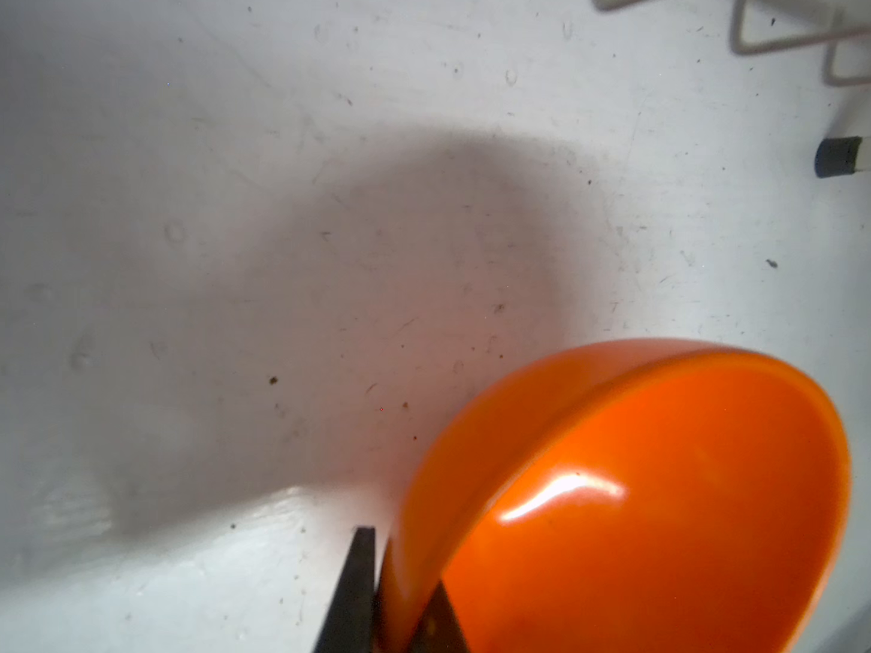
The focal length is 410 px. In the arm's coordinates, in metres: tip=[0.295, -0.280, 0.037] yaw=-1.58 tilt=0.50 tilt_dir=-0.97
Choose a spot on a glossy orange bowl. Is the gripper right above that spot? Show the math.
Glossy orange bowl: pixel (625, 508)
Going straight down, the gripper lands at: (346, 487)
Offset right in the picture ~ 0.073 m
Offset up in the picture ~ -0.006 m
Picture right, in the arm's axes = (cos(yaw), sin(yaw)) = (cos(-1.58), sin(-1.58)) = (-0.009, -1.000)
Picture up, in the arm's axes = (-sin(yaw), cos(yaw)) = (1.000, -0.009)
Move = offset right * picture right + offset up * picture up = 0.073 * (-0.009, -1.000) + (-0.006) * (1.000, -0.009) = (-0.007, -0.073) m
Target = tip + move = (0.295, -0.280) + (-0.007, -0.073) = (0.288, -0.353) m
Distance to move = sqrt((-0.007)**2 + (-0.073)**2) = 0.073 m
Lined up (within 0.02 m)? 0.073 >= 0.02, so no
